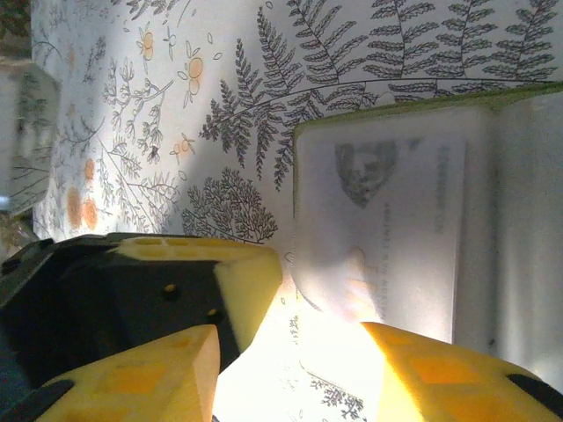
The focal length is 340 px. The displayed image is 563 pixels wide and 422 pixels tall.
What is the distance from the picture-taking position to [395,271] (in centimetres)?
11.0

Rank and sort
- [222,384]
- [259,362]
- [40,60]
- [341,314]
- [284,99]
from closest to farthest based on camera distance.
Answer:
[341,314] → [284,99] → [259,362] → [222,384] → [40,60]

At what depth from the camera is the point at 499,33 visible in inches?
3.79

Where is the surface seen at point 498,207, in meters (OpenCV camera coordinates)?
(0.056, -0.001, 0.089)

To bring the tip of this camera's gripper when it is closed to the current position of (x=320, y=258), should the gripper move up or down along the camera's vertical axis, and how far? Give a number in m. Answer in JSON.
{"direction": "up", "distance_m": 0.018}

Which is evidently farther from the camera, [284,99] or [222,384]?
[222,384]

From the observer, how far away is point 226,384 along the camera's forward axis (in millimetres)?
191

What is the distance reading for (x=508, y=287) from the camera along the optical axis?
89mm

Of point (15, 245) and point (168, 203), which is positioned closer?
point (168, 203)

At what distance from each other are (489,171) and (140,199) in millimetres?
216

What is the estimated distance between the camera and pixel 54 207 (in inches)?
14.45

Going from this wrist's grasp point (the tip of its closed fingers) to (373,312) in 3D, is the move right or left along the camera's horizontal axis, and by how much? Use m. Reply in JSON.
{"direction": "right", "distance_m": 0.029}

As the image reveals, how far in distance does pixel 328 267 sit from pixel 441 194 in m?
0.048

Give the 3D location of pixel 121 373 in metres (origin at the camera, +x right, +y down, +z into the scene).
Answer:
(-0.033, 0.033, 0.068)

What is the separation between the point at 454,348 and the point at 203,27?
0.186 m

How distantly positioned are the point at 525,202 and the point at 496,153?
1.4 centimetres

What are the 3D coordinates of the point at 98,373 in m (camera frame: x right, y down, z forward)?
(-0.036, 0.032, 0.066)

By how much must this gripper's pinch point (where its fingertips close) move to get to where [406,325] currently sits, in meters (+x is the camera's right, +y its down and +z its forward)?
(0.038, 0.001, 0.015)

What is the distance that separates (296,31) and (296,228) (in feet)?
0.270

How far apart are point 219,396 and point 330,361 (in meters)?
0.092

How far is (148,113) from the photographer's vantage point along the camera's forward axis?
22.6cm

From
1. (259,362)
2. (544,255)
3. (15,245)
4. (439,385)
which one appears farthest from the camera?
(15,245)

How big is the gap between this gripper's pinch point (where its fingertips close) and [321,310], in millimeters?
45

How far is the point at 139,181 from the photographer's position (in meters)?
0.239

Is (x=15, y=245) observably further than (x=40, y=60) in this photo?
Yes

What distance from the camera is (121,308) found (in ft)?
0.345

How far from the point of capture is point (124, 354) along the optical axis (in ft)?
0.243
